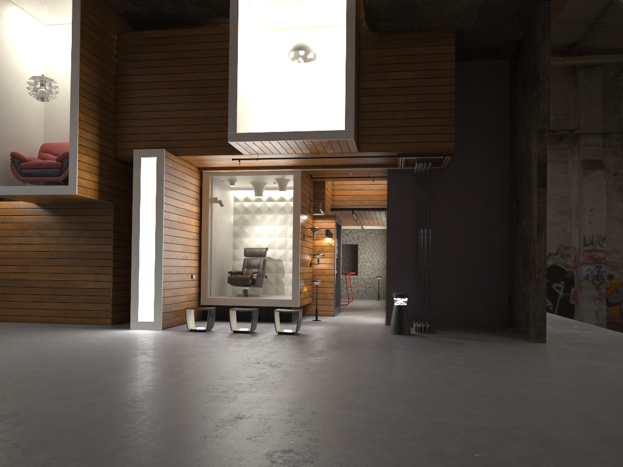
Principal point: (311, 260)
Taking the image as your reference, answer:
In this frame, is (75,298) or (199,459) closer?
(199,459)

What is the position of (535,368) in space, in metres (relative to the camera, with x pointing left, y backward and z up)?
(-2.47, -5.96, -1.19)

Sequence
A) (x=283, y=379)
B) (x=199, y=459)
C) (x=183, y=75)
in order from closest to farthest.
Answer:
(x=199, y=459) → (x=283, y=379) → (x=183, y=75)

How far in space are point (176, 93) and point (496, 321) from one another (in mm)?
7217

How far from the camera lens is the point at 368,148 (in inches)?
359

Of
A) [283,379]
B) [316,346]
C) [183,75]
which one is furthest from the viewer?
[183,75]

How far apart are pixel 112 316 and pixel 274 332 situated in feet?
10.2

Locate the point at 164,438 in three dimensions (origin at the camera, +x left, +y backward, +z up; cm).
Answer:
(91, -334, -111)

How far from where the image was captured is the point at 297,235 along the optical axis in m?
10.6

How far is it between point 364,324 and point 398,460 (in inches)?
297

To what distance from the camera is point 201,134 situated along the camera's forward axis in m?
9.58

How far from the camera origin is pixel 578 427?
3.69 m

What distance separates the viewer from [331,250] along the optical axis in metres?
12.2

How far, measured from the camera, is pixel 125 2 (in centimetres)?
952

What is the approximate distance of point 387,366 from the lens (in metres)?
5.96

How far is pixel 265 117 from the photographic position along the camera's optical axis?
10.2 m

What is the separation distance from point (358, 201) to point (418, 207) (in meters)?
3.91

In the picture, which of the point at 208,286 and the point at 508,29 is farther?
the point at 208,286

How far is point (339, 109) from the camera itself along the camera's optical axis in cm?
1001

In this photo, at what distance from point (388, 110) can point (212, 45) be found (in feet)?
11.0

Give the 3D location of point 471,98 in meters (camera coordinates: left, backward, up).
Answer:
(-3.05, -10.25, 3.09)

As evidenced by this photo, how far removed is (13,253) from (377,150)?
23.0 ft

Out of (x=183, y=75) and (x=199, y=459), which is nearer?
(x=199, y=459)
